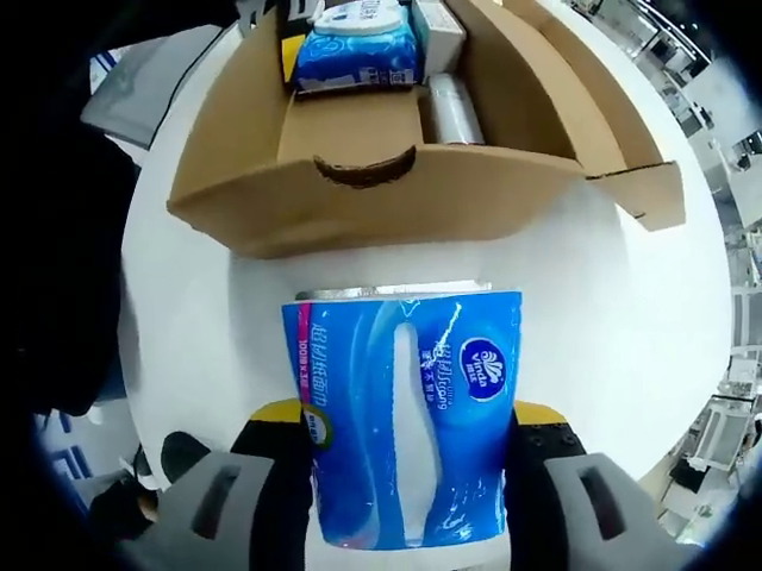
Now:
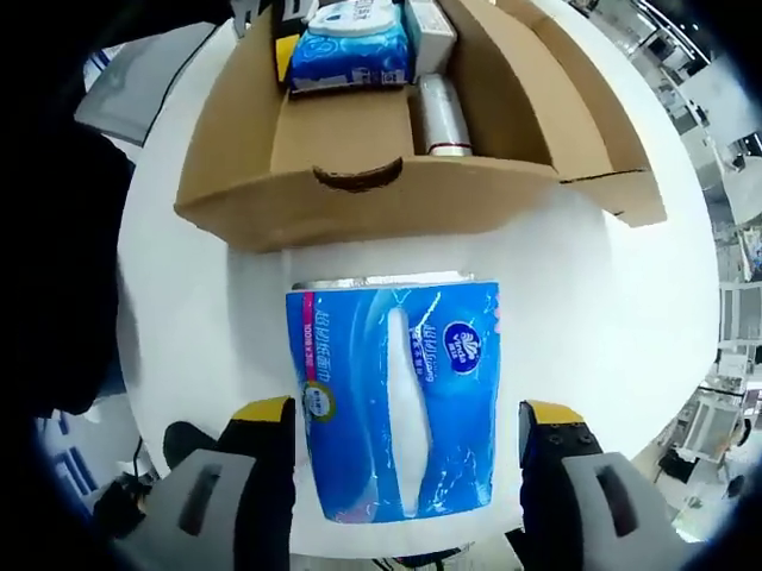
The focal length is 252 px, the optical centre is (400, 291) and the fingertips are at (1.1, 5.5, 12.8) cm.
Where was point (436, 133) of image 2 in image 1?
[447, 133]
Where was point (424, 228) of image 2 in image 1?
[436, 233]
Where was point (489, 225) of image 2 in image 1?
[505, 229]
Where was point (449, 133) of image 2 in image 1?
[461, 133]
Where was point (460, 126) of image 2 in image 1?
[472, 124]
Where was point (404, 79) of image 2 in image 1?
[413, 79]
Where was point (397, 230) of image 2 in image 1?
[408, 234]
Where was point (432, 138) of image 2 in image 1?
[444, 138]
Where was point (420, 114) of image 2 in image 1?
[431, 114]
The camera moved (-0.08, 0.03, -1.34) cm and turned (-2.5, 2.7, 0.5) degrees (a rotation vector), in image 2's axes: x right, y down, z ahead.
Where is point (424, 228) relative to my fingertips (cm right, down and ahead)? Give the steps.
Match in image 1: (436, 233)
Lens distortion: small
Corrected for the turn = (436, 233) rotated by (2.5, -2.7, -0.5) degrees = (424, 221)
Parallax in y = 221 − 228 = -7 px, too small to triangulate
Depth by eye ≈ 13.8 cm
Right of the camera = (x − centre x) × depth ÷ focal length = (424 − 400) × 13.8 ÷ 252 = 1.3 cm
Down from the camera = (y − centre y) × depth ÷ focal length = (228 − 291) × 13.8 ÷ 252 = -3.5 cm
From the fingertips = (right, down, depth) − fingertips = (1.3, -3.5, 13.8) − (1.1, 5.5, 12.8) = (0.2, -9.0, 1.0) cm
If I closed now, would that point be between the fingertips? no
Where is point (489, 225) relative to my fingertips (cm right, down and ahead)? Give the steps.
Match in image 1: (505, 229)
Lens distortion: small
Corrected for the turn = (505, 229) rotated by (2.5, -2.7, -0.5) degrees = (492, 218)
Parallax in y = 218 − 225 = -7 px, too small to triangulate
Depth by eye ≈ 13.9 cm
Right of the camera ≈ 5.3 cm
Down from the camera ≈ -3.9 cm
From the fingertips = (right, down, depth) − fingertips = (5.3, -3.9, 13.9) − (1.1, 5.5, 12.8) = (4.2, -9.4, 1.1) cm
If I closed now, would that point be between the fingertips? no
